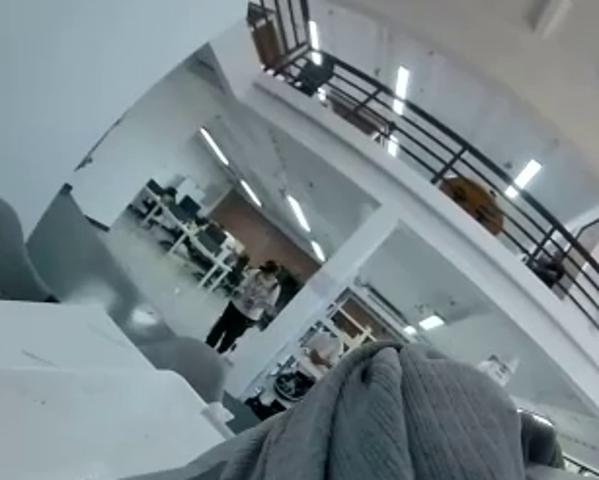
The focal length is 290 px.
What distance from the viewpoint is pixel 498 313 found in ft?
7.814

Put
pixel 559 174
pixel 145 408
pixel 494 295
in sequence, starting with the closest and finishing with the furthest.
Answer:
pixel 145 408
pixel 494 295
pixel 559 174

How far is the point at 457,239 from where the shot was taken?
2.561 m

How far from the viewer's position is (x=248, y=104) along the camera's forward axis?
143.01 inches

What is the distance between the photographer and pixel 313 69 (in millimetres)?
4002

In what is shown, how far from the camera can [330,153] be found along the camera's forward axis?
3.142 m

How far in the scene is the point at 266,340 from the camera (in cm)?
260.5

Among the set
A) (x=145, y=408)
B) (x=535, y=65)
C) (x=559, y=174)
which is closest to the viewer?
(x=145, y=408)

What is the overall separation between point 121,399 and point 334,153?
3.037m

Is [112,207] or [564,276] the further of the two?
[112,207]

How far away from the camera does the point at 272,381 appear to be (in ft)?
9.077

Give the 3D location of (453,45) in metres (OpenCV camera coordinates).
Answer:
(2.035, -2.955, 3.749)

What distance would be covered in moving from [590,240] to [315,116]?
392.9 centimetres

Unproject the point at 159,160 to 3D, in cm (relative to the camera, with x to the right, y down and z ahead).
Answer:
(-221.4, -129.0, 473.6)

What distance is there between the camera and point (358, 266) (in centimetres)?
271.2

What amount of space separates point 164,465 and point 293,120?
3.458 meters

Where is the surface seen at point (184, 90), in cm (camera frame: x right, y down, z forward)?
(-170.9, -221.0, 433.3)

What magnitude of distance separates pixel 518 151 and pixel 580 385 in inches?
163.42

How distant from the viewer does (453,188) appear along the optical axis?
3.162 metres

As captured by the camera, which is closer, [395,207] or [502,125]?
[395,207]

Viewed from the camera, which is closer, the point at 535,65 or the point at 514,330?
the point at 514,330

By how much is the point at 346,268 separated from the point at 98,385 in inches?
96.05

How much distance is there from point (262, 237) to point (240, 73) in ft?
10.532
